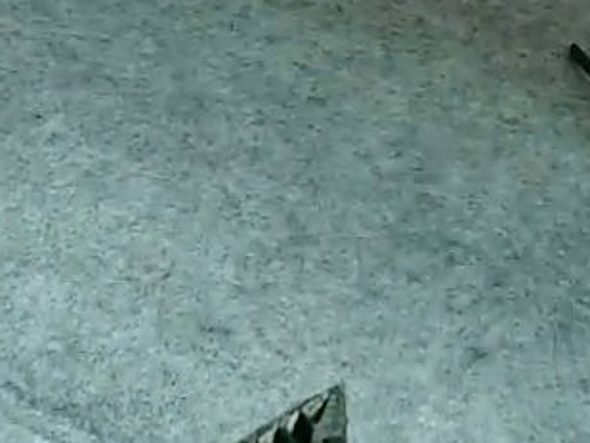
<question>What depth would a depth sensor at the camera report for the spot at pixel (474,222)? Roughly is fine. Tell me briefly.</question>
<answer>Around 279 millimeters.</answer>
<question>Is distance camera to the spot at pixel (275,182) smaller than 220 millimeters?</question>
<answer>no</answer>
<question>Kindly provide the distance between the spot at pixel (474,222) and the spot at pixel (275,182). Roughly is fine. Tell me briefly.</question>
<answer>Just about 66 millimeters.</answer>
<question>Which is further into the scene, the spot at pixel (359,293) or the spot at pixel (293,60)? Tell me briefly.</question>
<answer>The more distant is the spot at pixel (293,60).</answer>
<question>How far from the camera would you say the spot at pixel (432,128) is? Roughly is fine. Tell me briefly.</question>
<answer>About 306 millimeters from the camera.</answer>
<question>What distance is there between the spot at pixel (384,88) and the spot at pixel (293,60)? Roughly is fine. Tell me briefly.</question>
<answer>Roughly 34 millimeters in a straight line.</answer>
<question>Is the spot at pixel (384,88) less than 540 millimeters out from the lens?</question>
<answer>yes</answer>
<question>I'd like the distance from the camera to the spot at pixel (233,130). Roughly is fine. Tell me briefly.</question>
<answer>Maybe 290 millimeters.</answer>
